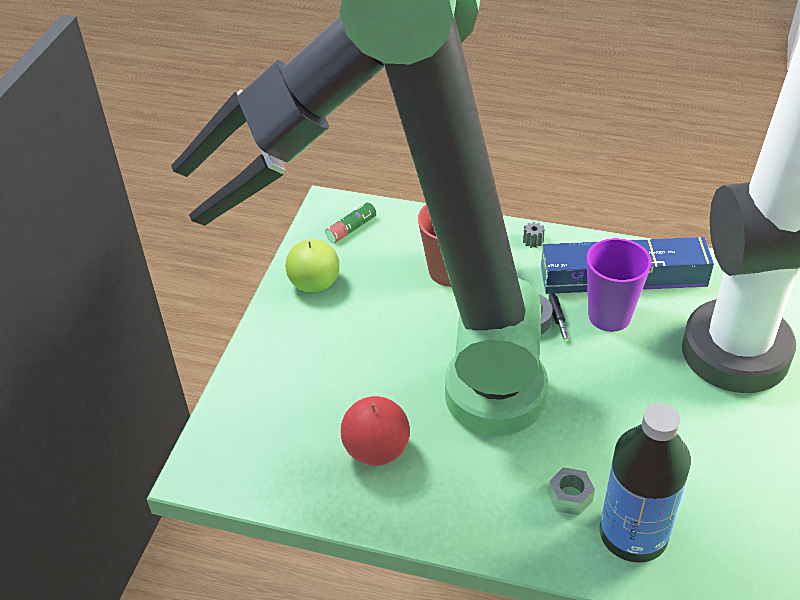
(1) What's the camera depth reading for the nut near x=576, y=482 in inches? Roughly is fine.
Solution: 40 inches
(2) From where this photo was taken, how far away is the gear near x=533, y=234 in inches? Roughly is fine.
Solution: 49 inches
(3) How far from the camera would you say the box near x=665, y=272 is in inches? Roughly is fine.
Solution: 47 inches
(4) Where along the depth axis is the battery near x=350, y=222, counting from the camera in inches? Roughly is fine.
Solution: 51 inches
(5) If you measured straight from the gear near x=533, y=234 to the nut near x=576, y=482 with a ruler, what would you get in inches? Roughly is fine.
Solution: 14 inches
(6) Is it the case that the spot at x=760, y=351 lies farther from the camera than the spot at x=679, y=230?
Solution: Nope
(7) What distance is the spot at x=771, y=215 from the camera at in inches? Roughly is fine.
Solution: 38 inches
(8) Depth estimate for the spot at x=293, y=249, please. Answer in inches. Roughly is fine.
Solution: 47 inches
